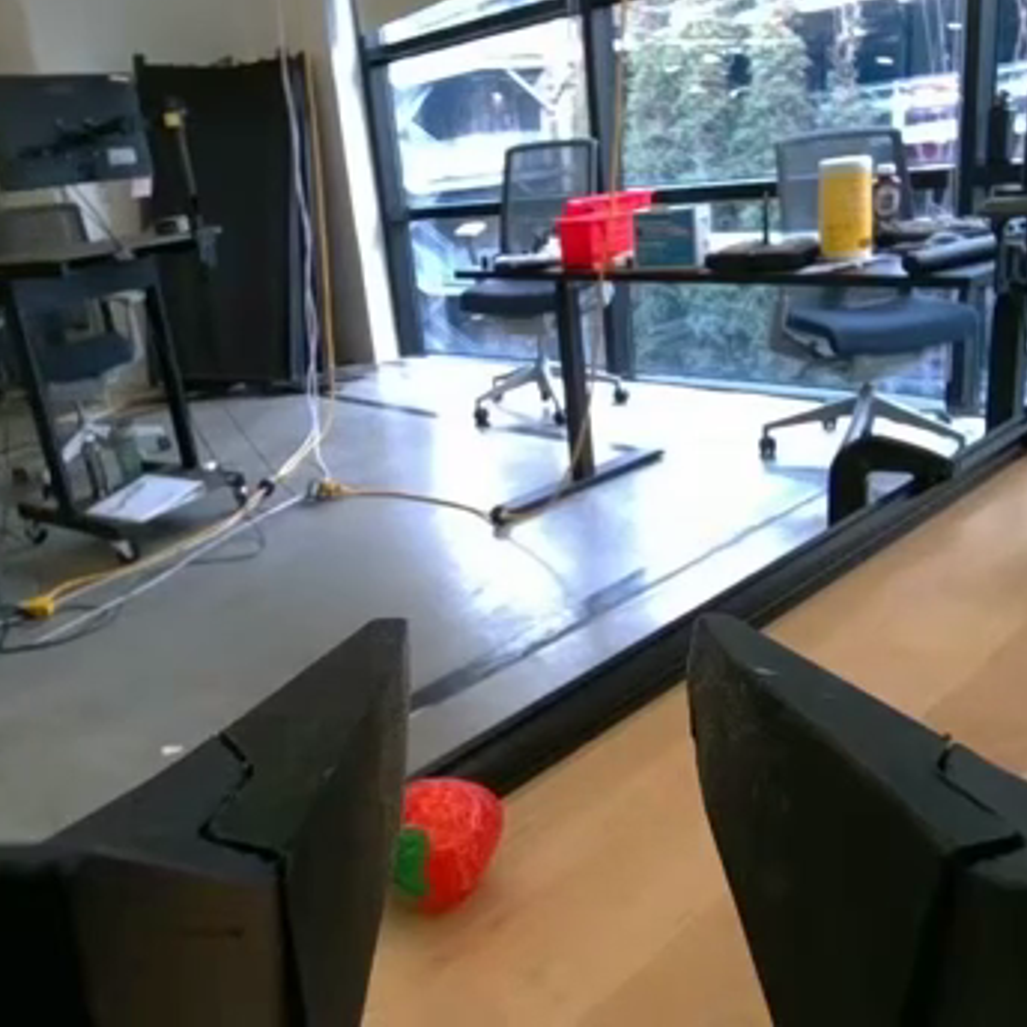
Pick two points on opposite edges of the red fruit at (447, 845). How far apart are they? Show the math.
Actual size ≈ 4.4 cm
Edges: (437, 911), (458, 781)
Apparent size = √((458 − 437)² + (911 − 781)²) = 132 px
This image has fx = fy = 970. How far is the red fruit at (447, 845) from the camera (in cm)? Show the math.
Depth = focal length × actual size / apparent size = 970 × 4.4 / 132 = 32.3 cm
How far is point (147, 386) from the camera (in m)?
3.72
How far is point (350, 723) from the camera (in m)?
0.08
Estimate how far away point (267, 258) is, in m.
4.80
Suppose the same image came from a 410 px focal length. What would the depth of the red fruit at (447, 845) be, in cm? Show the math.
Depth = focal length × actual size / apparent size = 410 × 4.4 / 132 = 13.7 cm
